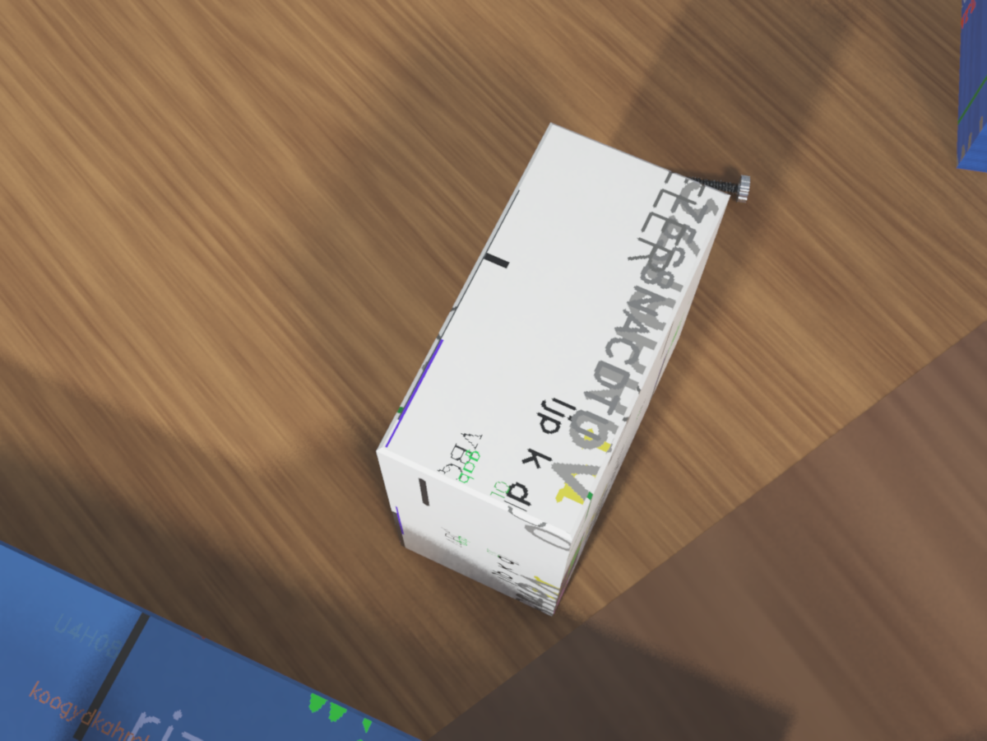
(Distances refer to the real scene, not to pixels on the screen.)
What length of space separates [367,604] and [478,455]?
0.250 ft

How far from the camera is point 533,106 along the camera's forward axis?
331mm

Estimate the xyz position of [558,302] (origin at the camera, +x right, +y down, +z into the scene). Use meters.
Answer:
(0.012, -0.012, 0.232)

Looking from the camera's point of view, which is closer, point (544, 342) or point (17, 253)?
point (544, 342)

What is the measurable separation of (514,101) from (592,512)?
0.418 ft

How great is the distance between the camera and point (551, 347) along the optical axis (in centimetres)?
22.9

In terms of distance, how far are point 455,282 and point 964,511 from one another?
0.429 ft

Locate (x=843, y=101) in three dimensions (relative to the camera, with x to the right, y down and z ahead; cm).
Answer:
(9.1, -7.0, 33.2)

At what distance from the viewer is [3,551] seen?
251 millimetres

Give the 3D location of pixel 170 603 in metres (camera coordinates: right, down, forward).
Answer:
(-0.072, 0.052, 0.283)

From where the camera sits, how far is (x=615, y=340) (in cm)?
23.0

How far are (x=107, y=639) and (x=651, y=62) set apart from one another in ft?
0.652

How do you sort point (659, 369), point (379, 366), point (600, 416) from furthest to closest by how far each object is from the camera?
point (379, 366) → point (659, 369) → point (600, 416)

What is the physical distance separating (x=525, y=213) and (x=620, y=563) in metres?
0.090

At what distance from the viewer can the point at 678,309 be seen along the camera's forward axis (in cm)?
23.3

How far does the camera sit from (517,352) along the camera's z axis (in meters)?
0.229

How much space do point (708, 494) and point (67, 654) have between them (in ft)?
0.467

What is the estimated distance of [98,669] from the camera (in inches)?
9.57

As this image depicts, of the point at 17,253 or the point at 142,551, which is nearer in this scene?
the point at 142,551

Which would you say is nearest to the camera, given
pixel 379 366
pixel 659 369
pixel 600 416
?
pixel 600 416

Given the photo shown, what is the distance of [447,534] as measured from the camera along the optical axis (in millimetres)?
256

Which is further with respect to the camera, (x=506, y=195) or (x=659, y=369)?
(x=506, y=195)

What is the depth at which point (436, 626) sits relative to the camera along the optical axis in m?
0.281
